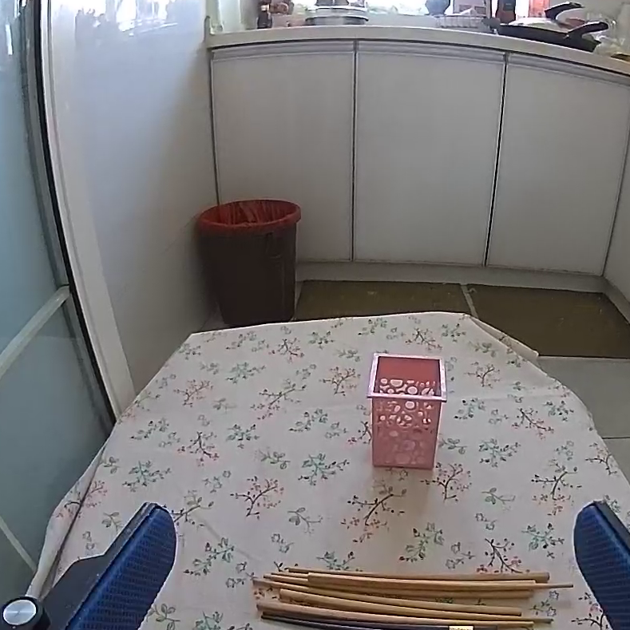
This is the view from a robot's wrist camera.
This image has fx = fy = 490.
the small pink perforated holder major axis length	113 millimetres
grip width for the small pink perforated holder	63 millimetres
distance camera to the small pink perforated holder	461 millimetres
